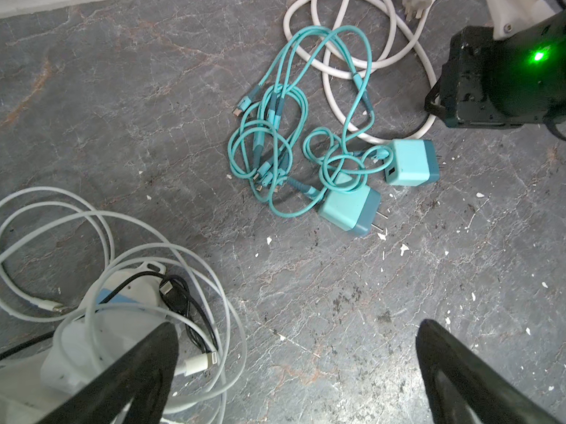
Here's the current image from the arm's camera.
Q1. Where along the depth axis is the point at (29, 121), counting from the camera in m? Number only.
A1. 0.237

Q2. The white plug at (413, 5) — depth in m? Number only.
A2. 0.290

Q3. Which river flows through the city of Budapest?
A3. The Danube flows through Budapest.

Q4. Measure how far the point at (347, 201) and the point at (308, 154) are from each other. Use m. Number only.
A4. 0.064

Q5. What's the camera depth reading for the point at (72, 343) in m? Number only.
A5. 0.134

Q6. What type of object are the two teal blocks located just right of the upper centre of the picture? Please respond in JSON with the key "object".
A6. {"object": "charger plugs"}

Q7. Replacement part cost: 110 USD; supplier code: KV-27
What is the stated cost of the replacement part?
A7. The replacement part costs 110 USD.

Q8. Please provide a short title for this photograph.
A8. Assorted cables on a grey surface

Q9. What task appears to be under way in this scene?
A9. The task appears to involve handling or sorting the items lying on the grey surface.

